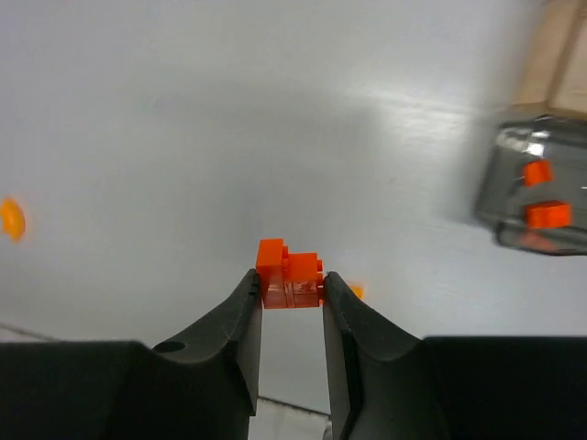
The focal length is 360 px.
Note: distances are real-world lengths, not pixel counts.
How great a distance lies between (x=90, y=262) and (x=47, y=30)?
0.673ft

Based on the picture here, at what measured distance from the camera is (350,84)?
10.60 inches

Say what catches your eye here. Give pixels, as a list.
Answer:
- clear box (500,183)

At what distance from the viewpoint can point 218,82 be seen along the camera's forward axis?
0.932 feet

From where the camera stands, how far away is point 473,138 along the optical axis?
0.871 ft

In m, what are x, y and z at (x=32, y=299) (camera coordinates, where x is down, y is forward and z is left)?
(0.080, 0.372, 0.277)

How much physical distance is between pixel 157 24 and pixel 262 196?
15.8cm

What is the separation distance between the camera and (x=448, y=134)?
26.8 centimetres

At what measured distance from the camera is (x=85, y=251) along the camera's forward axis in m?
0.346

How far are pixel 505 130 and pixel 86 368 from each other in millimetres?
296

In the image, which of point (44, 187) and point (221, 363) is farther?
point (44, 187)

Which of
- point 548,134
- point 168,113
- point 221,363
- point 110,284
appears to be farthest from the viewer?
point 110,284

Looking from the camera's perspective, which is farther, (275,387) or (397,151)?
(275,387)

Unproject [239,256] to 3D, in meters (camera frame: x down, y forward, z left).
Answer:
(0.030, 0.322, 0.052)

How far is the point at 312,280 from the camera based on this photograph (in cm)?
13.2

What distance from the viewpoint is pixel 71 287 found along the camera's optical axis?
0.360m

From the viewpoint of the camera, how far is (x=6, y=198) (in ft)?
1.130

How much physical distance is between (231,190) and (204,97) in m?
0.077
